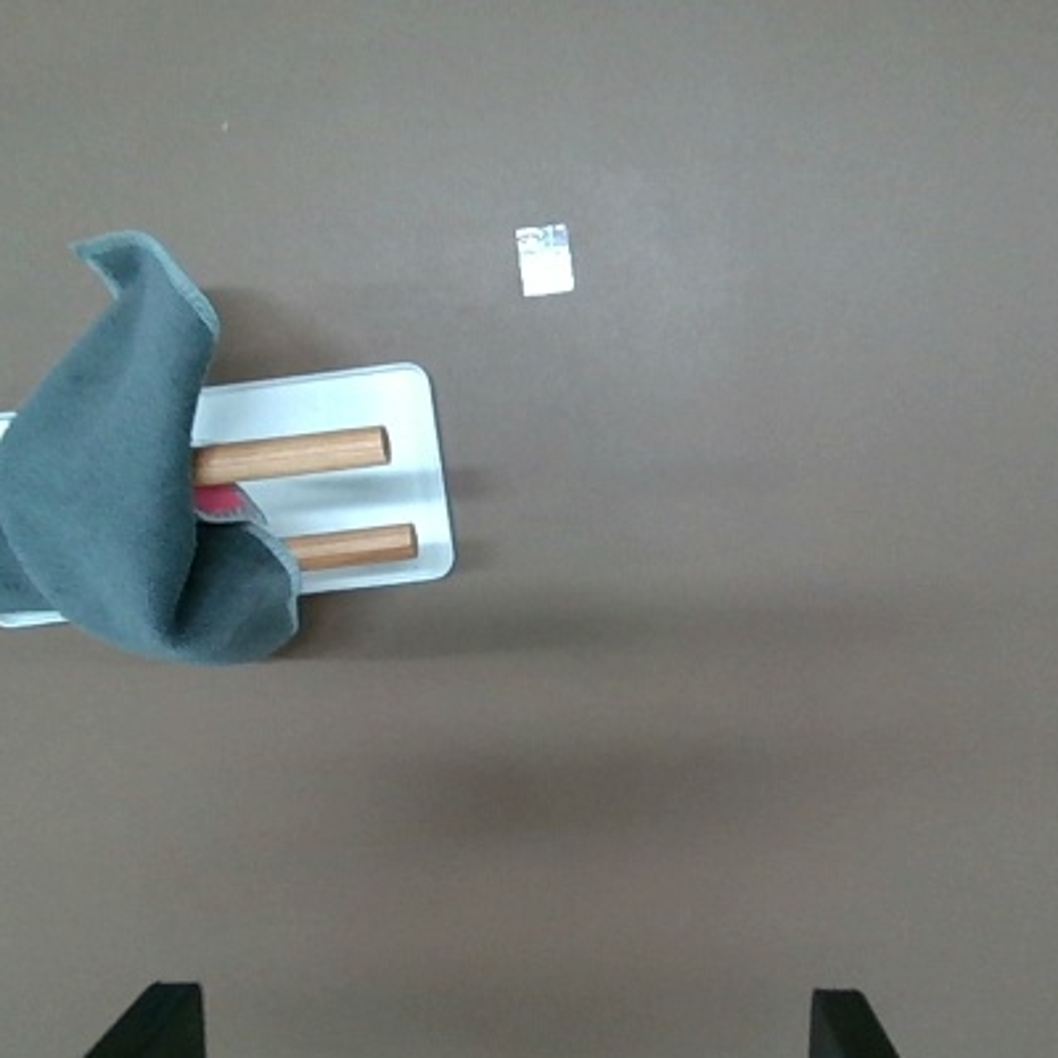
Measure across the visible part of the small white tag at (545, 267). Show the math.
Actual size ≈ 3.1 cm
Edge pixels: (541, 228), (549, 294)
Apparent size = √((549 − 541)² + (294 − 228)²) = 66 px
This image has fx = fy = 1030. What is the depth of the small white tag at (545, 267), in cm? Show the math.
Distance = focal length × actual size / apparent size = 1030 × 3.1 / 66 = 48.4 cm
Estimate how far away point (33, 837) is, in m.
0.548
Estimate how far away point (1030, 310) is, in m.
0.492
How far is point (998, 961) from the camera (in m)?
0.559
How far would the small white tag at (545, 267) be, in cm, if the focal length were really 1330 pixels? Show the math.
Distance = focal length × actual size / apparent size = 1330 × 3.1 / 66 = 62.5 cm
